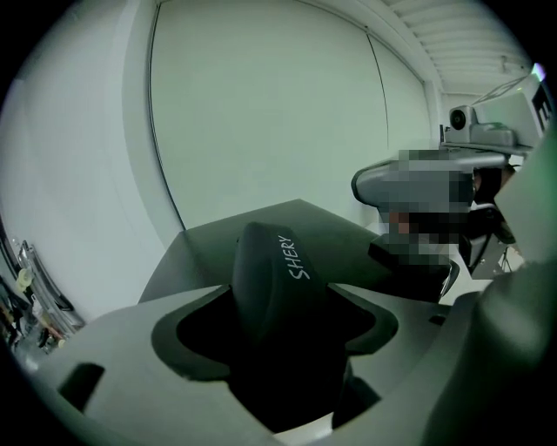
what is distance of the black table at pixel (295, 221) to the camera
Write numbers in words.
Twenty-six centimetres
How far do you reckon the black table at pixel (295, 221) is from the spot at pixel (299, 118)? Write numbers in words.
Sixty-nine centimetres
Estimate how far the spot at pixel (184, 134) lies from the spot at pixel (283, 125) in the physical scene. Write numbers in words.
Fifty centimetres
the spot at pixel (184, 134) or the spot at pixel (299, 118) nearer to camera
The spot at pixel (184, 134)
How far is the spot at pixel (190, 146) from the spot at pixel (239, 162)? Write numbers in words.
Twenty-six centimetres
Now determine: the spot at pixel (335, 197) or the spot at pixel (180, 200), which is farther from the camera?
The spot at pixel (335, 197)
